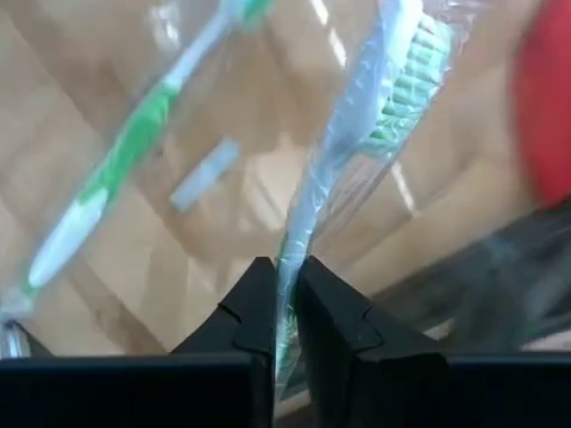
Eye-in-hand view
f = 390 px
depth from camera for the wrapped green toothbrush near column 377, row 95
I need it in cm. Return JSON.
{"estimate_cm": 9.9}
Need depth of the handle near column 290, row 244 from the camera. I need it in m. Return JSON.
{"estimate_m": 0.100}
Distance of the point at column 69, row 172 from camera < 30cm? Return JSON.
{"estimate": true}
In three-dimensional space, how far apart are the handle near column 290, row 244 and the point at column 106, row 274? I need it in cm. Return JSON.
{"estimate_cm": 12.0}
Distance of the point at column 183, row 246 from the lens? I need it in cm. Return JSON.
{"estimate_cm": 18.1}
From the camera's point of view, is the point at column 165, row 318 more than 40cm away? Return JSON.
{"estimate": false}
